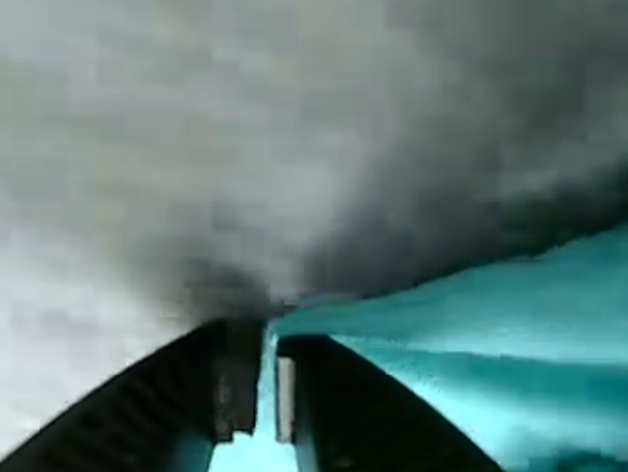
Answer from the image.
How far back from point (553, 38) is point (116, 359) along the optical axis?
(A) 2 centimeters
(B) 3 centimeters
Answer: (B)
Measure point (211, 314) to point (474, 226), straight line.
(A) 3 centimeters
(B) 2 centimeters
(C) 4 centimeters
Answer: (C)
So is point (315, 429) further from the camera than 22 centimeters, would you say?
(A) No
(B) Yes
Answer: (A)
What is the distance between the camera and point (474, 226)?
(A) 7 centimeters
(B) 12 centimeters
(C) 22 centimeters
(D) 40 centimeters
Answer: (B)
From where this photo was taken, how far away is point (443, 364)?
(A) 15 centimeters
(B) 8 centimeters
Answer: (A)
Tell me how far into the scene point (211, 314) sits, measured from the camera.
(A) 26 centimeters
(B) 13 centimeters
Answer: (B)
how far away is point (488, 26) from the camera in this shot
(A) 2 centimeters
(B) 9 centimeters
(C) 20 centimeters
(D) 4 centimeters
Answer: (B)
